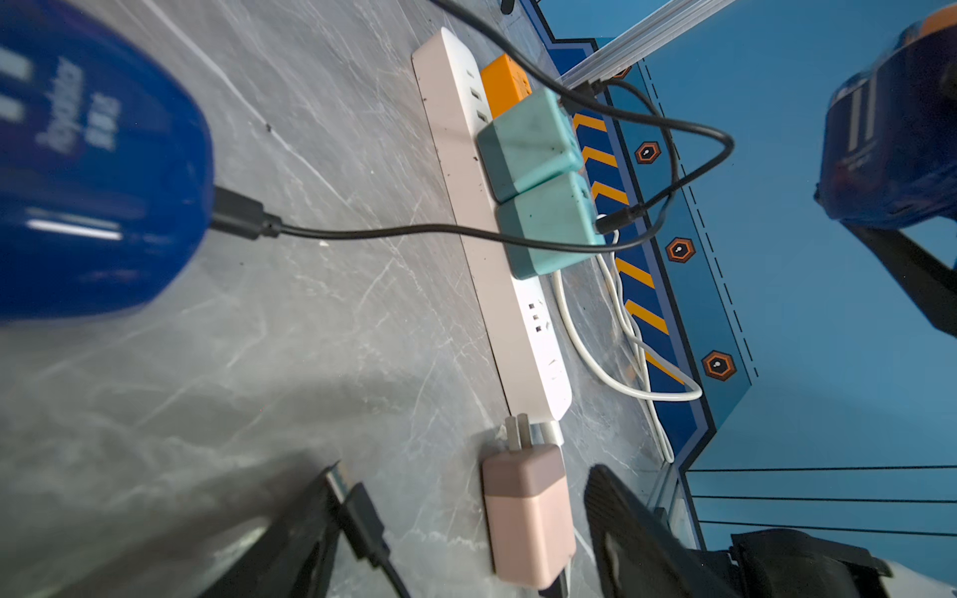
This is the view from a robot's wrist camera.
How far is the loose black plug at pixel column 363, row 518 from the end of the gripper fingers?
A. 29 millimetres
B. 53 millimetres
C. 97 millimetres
A
